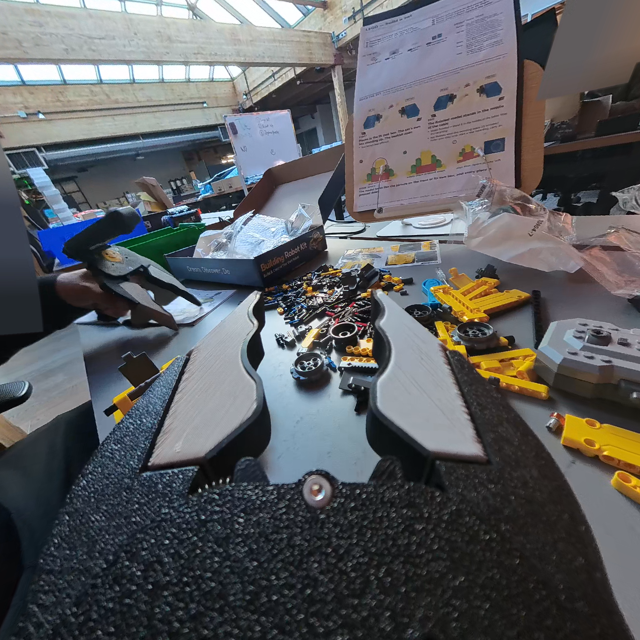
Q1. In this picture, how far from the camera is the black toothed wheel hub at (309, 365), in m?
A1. Approximately 0.269 metres.

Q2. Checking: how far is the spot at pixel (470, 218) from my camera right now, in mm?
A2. Its depth is about 345 millimetres.

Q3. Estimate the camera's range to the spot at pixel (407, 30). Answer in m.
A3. It's roughly 0.552 metres from the lens.

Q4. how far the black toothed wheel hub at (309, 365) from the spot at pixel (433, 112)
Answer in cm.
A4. Roughly 54.2 centimetres in a straight line.

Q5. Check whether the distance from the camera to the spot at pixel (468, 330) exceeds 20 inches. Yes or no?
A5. No.

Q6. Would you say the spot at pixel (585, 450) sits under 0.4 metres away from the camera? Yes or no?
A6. Yes.

